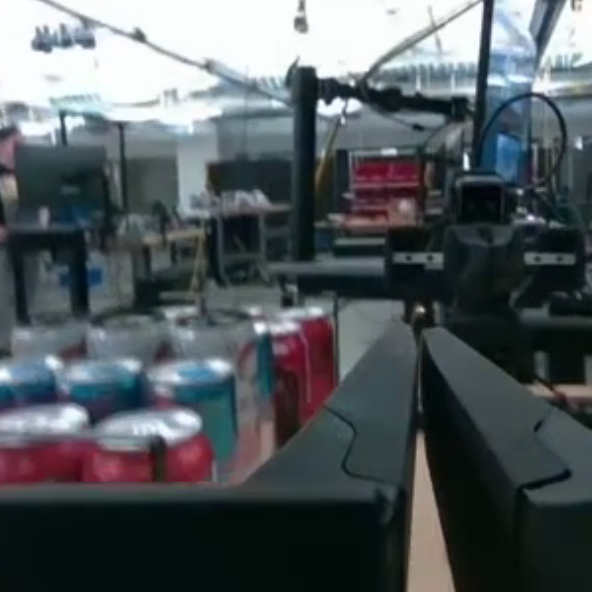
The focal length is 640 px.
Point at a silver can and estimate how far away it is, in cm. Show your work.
Pixel: (127, 336)
Opposite edges: (90, 332), (166, 343)
Span in pixels = sqrt((166 - 90)**2 + (343 - 332)**2) = 77 px
True span ~ 5.2 cm
Depth = focal length * true span / span in pixels = 640 * 5.2 / 77 = 43.2 cm
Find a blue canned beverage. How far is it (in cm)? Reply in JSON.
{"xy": [18, 383], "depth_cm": 38.3}
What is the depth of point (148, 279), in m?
4.56
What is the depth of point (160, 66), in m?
5.11
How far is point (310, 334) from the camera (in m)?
0.61
